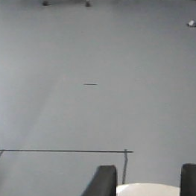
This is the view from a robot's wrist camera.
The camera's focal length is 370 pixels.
1. Estimate the distance from the camera to the spot at [7, 59].
The camera is 3.0 metres from the spot at [7, 59].
2. Is distance camera to the spot at [130, 178] smaller than 1 metre? Write 1 for yes and 0 for no.
0
3. Looking at this photo, what's the depth of the spot at [31, 35]?
The camera is 3.5 metres from the spot at [31, 35].
4. The spot at [153, 40] or the spot at [106, 76]: which one is nearer the camera?
Closer: the spot at [106, 76]
